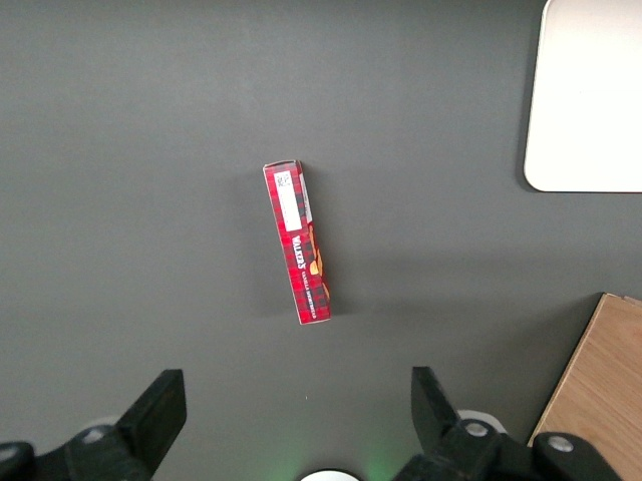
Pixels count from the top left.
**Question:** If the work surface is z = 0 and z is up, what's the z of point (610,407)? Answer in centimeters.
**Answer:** It's 11.8 centimetres up.

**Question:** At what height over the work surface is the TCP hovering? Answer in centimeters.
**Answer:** I'd estimate 43.3 centimetres.

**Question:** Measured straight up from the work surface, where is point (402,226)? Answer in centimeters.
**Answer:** It's 0.0 centimetres up.

